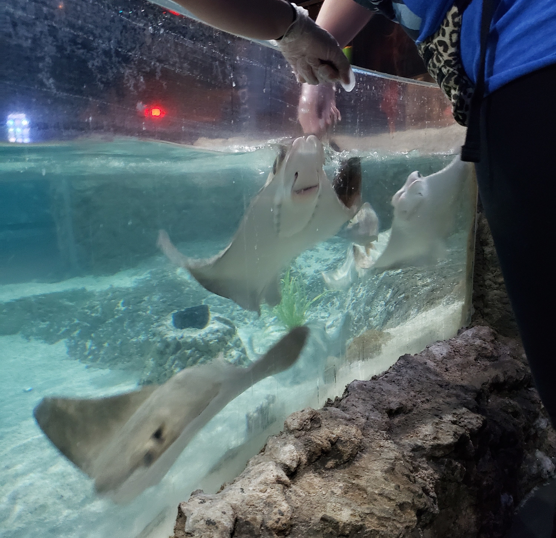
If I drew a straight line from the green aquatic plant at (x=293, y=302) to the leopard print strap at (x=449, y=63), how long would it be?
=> Approx. 2.7 ft
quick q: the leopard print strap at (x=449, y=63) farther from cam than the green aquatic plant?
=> No
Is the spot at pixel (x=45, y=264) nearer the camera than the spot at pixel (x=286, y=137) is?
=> Yes
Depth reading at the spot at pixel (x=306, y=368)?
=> Approx. 5.4 ft
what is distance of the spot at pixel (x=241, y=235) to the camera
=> Approx. 4.7 ft
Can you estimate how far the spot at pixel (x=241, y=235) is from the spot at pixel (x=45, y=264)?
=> Approx. 1.6 ft
